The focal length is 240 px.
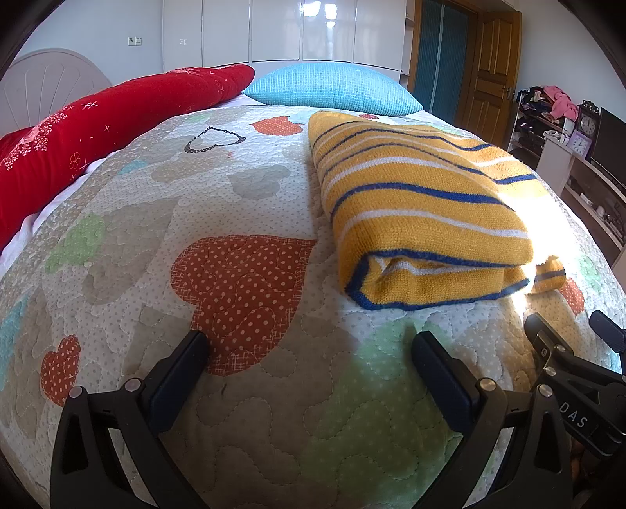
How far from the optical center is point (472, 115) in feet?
6.45

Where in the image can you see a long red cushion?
(114, 118)

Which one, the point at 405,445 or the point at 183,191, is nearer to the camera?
the point at 405,445

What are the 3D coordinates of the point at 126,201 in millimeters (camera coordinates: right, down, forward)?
(-199, -65, 199)

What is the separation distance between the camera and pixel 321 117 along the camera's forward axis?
10.23 inches

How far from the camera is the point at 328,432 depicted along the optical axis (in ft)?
0.24

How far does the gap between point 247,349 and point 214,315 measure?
0.03 meters

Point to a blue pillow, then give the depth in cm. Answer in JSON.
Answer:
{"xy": [333, 88], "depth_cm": 45.4}

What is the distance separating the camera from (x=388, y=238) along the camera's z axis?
0.09 m

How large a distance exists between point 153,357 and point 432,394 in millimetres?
126

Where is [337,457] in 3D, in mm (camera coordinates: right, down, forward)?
(10, 72, 66)

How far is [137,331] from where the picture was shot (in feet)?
0.33

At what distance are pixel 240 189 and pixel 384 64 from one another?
84.45 inches

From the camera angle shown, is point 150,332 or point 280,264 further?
point 280,264

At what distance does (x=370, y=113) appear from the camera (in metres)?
0.50

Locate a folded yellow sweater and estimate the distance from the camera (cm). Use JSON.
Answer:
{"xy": [423, 204], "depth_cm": 9.7}

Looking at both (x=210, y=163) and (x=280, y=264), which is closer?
(x=280, y=264)

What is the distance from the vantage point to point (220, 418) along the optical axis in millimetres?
75

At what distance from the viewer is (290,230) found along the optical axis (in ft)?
0.53

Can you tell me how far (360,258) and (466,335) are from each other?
7.6 centimetres
